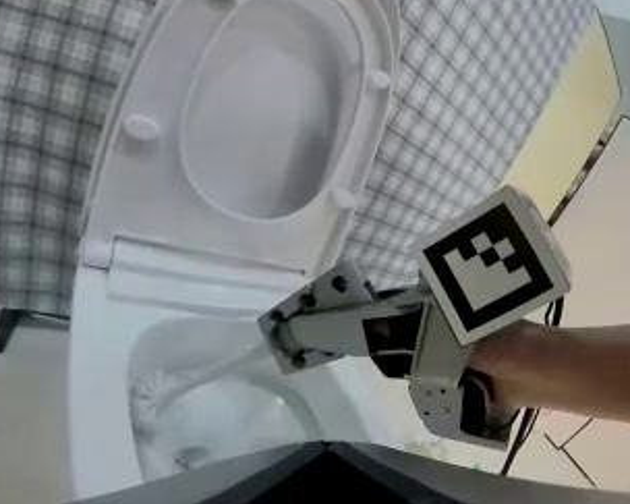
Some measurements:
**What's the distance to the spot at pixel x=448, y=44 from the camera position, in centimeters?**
71.6 centimeters

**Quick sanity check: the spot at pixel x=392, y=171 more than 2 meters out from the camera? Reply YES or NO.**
NO

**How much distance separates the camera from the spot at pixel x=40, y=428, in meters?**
0.450 meters

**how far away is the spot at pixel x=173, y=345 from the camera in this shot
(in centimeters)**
37.0 centimeters

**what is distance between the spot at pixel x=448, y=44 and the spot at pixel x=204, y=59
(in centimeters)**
70.6 centimeters

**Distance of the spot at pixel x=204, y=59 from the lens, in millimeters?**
308 millimeters

